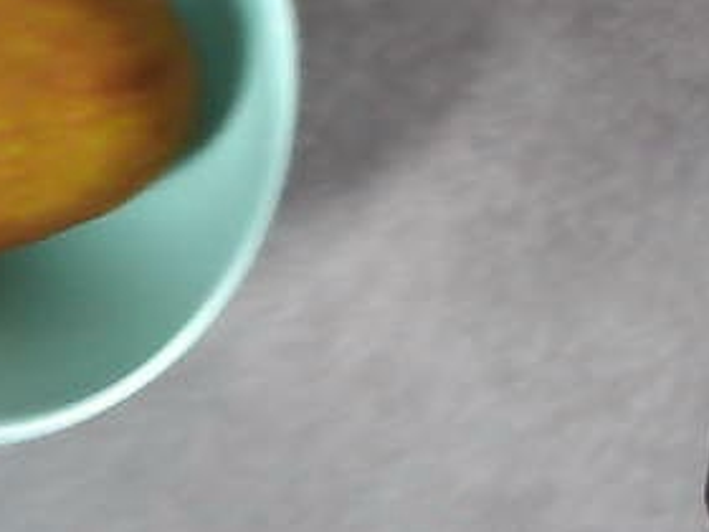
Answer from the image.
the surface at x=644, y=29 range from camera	20.5 centimetres
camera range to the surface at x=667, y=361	22.0 centimetres
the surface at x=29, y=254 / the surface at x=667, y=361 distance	12.4 centimetres
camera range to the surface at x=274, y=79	17.5 centimetres
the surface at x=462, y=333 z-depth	22.5 centimetres
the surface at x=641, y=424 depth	22.4 centimetres
